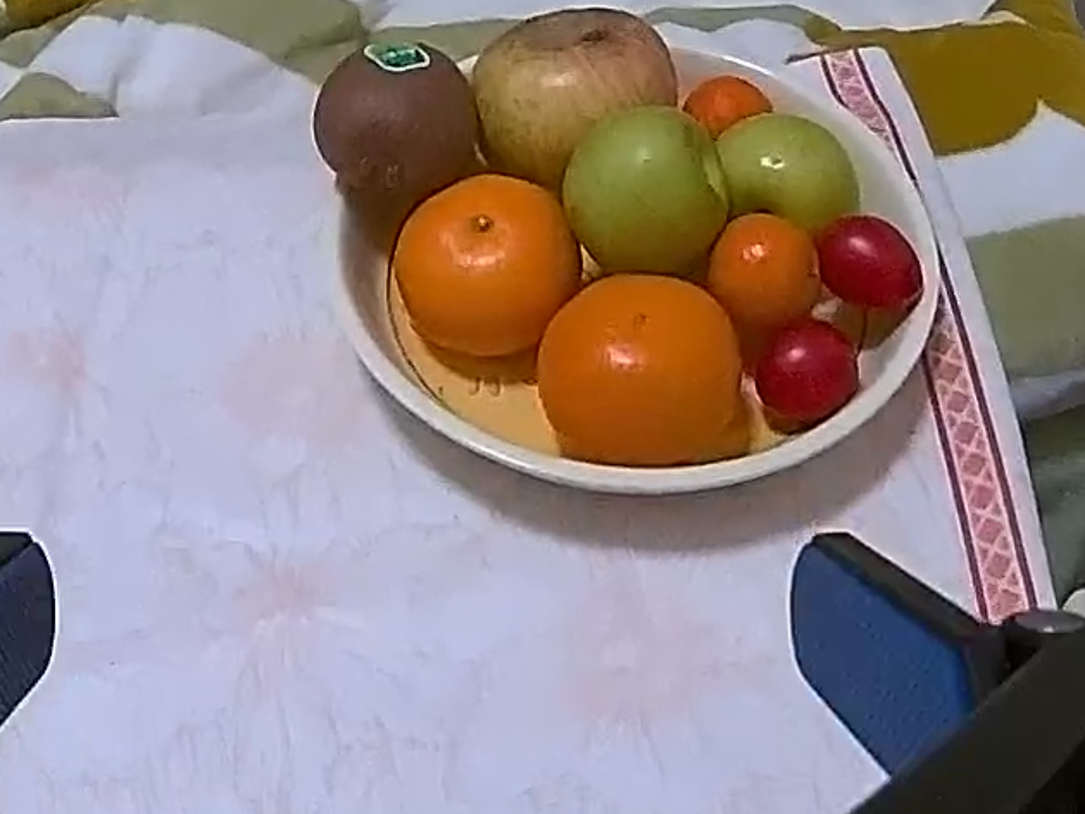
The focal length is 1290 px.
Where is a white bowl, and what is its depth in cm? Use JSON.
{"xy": [592, 468], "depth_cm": 35.2}
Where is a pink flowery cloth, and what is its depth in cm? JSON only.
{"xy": [119, 392], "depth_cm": 42.4}
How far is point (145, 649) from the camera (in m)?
0.357
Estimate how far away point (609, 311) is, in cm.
37.3
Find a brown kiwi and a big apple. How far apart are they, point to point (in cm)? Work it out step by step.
Brown kiwi: at (395, 135), depth ≈ 41.1 cm
Big apple: at (576, 92), depth ≈ 42.2 cm
Gap in the image plane ≈ 6.2 cm
Depth gap = 42.2 − 41.1 = 1.1 cm
Total distance = √(gap in the image plane² + depth gap²) = √(6.2² + 1.1²) = 6.3 cm
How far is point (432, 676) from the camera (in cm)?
34.9
